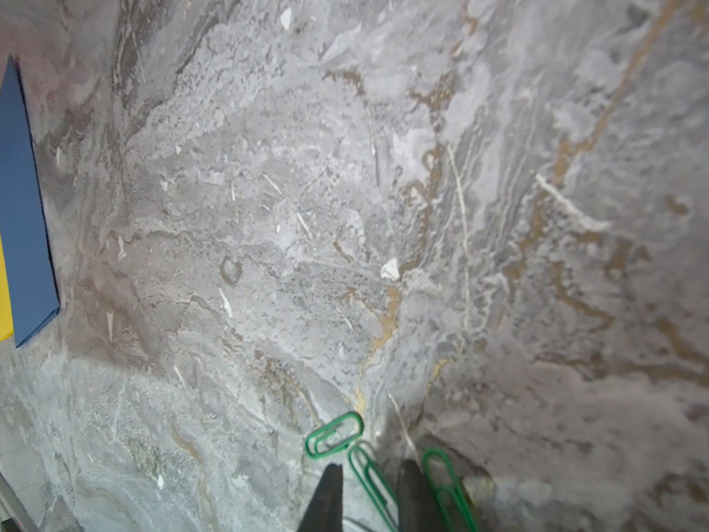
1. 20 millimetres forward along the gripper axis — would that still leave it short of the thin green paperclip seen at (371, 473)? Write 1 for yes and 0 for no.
0
